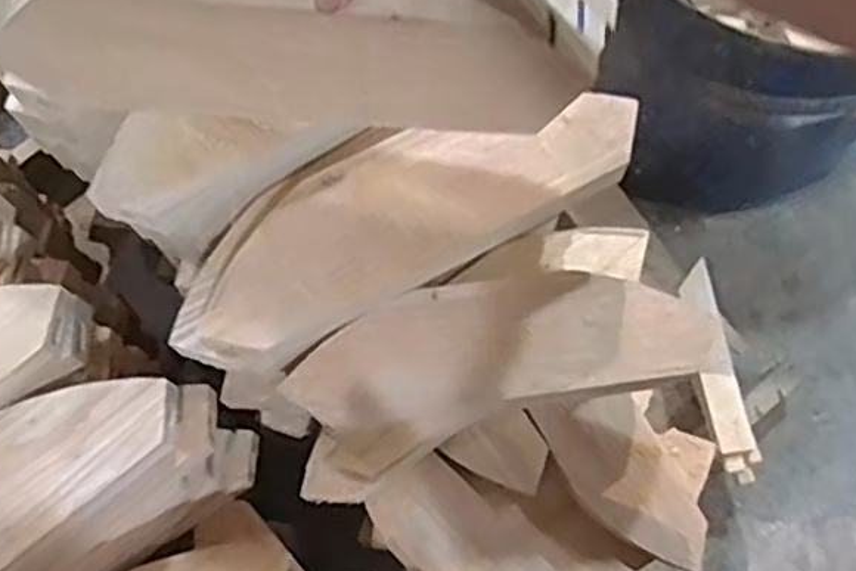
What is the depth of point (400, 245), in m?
0.583
